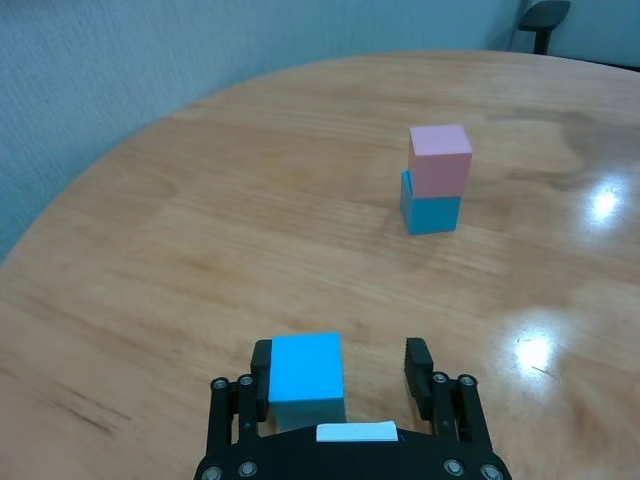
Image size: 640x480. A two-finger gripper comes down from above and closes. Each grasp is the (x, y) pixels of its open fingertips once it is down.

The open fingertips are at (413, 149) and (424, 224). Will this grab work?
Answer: Yes

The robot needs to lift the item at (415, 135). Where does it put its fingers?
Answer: [[390, 185], [476, 179]]

